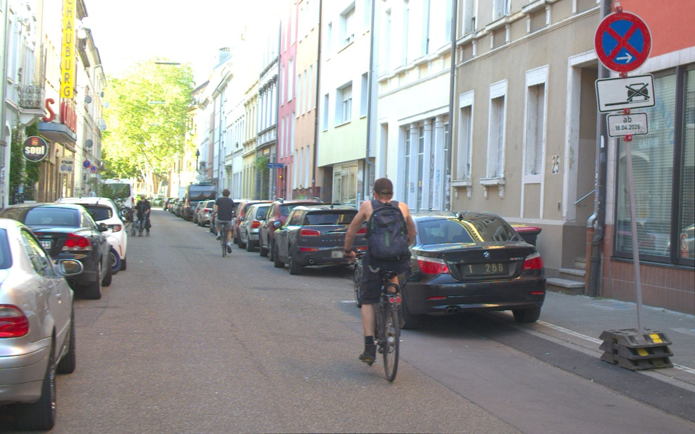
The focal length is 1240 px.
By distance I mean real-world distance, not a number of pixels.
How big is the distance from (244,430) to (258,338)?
17.9 ft

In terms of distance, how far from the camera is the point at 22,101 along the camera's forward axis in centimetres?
4333

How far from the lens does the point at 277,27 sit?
75306 mm

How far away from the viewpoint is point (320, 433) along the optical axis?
822 cm

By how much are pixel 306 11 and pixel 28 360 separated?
55.6m

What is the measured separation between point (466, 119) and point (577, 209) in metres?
8.21

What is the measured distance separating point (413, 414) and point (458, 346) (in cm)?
522

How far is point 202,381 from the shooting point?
10.5m

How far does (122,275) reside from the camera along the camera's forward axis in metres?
20.7

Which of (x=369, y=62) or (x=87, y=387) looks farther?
(x=369, y=62)

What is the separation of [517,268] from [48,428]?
27.2 ft

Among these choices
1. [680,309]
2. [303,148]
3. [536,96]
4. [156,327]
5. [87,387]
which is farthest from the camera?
[303,148]

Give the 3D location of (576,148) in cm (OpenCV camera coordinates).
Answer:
(395, -110, 2124)

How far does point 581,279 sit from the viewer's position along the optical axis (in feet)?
67.6

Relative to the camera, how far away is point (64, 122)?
181ft

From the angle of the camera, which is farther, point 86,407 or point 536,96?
point 536,96

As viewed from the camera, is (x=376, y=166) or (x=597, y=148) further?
(x=376, y=166)

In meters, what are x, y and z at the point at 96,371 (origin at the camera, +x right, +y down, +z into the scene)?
(-2.23, 1.41, 11.11)

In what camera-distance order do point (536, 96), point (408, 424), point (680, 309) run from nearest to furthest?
point (408, 424) → point (680, 309) → point (536, 96)

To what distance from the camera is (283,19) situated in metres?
71.4

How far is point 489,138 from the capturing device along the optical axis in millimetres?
26864

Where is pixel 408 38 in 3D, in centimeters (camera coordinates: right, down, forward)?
(183, -502, 3594)

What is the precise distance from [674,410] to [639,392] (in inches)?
35.5
